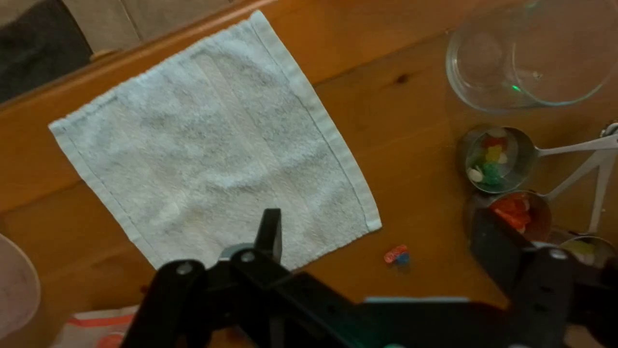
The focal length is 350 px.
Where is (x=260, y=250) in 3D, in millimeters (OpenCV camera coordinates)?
(-18, 25, 122)

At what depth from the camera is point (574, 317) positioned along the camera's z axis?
117 mm

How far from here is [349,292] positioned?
1.239ft

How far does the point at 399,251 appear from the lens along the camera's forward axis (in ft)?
1.198

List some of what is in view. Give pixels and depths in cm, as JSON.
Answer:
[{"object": "brown wooden table", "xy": [386, 121], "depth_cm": 33.4}, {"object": "white cloth", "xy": [207, 144], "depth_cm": 33.3}]

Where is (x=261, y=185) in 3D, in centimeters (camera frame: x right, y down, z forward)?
(-4.8, 0.8, 34.3)

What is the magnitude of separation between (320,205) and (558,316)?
27.1cm

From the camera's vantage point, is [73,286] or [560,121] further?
[73,286]

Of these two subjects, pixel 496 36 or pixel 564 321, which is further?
pixel 496 36

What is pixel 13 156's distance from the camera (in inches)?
13.10

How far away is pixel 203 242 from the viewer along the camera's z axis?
1.172 ft

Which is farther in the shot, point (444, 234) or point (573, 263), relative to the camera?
point (444, 234)

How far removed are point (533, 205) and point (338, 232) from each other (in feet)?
0.609

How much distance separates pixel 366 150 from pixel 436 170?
0.240 feet

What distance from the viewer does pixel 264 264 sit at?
11.1 cm

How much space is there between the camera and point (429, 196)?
0.354 metres

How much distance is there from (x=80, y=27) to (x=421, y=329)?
4.521ft

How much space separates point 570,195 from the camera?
1.150ft
